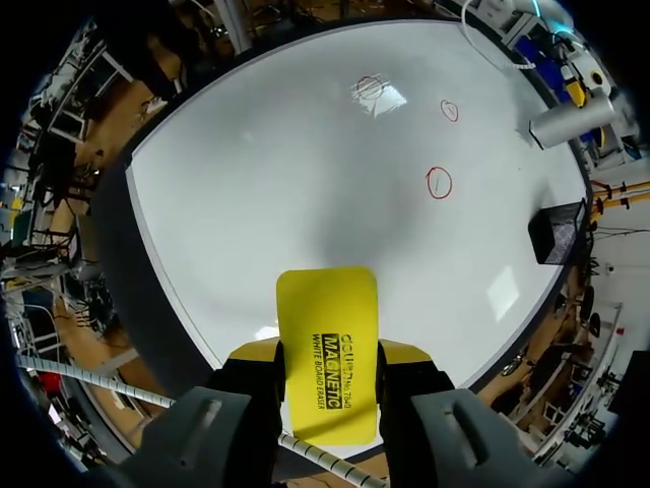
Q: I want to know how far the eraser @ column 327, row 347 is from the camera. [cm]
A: ~8.6 cm
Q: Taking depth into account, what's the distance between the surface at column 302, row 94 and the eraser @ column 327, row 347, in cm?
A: ~27.4 cm
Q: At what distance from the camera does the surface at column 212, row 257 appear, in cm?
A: ~21.3 cm
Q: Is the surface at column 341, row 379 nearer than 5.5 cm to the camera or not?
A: Nope
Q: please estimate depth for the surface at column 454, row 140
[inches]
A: ~8.7 in
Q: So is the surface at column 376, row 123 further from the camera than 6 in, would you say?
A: Yep
